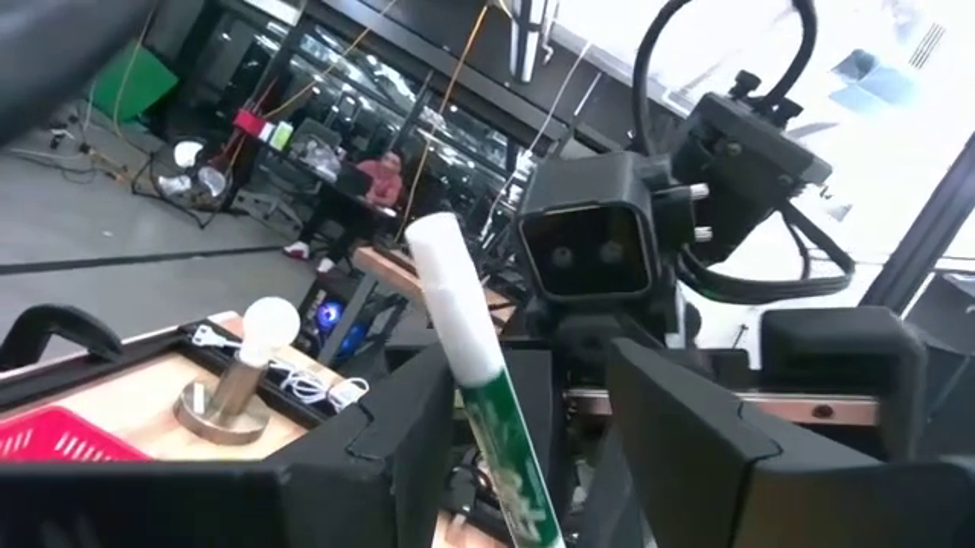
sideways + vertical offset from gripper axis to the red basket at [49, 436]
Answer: Left: 33.8 centimetres, then down: 17.8 centimetres.
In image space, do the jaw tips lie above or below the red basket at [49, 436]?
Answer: Above.
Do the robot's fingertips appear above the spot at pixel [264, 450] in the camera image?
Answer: Yes.
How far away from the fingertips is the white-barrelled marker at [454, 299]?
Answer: ~3.5 centimetres.
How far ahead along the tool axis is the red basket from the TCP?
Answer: ~20.3 centimetres.
